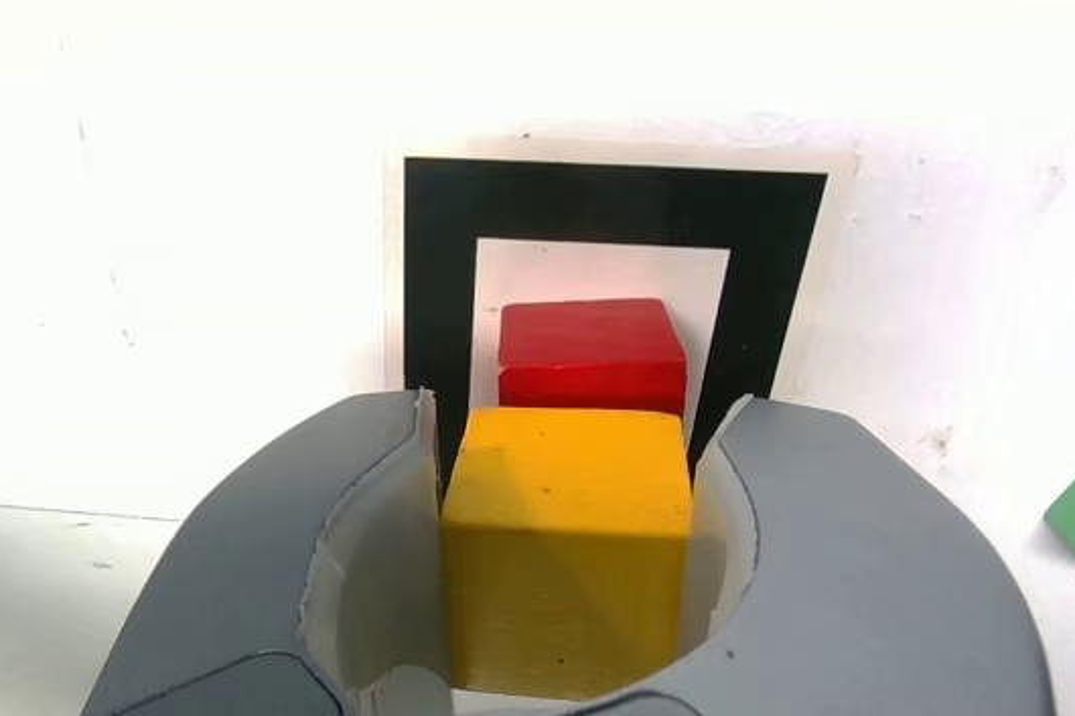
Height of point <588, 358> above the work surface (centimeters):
3.7
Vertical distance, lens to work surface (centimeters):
19.6
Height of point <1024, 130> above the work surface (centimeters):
0.0
